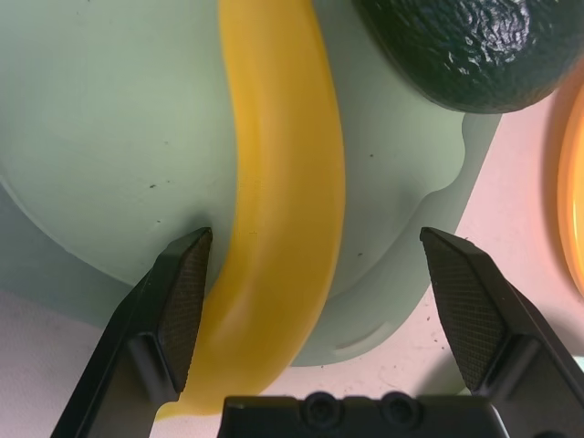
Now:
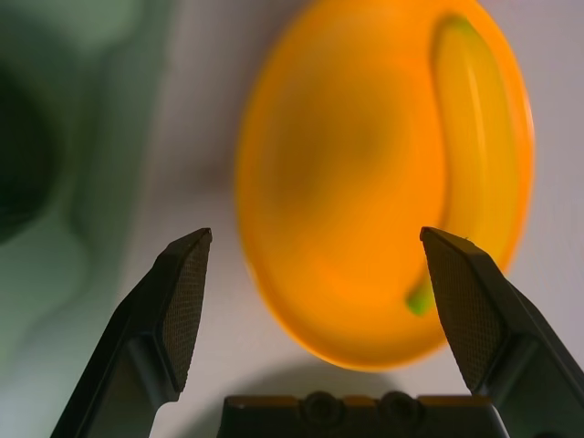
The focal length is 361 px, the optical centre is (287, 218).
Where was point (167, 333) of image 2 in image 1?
on the gripper
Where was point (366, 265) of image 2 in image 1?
out of view
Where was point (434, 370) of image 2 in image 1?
out of view
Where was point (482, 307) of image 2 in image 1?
on the gripper
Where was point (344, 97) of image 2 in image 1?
out of view
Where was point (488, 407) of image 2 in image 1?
on the gripper
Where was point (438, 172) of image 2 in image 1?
out of view
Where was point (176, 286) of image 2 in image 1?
on the gripper
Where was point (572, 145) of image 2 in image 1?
out of view
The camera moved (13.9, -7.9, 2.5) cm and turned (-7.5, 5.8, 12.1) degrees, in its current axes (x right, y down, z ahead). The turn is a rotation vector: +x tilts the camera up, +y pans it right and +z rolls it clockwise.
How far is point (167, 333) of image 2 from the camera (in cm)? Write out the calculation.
Match in image 1: it moves with the camera, so can't triangulate
Depth: about 8.2 cm
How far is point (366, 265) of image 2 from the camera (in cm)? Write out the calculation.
Match in image 1: out of view, so can't triangulate
Depth: about 20.6 cm
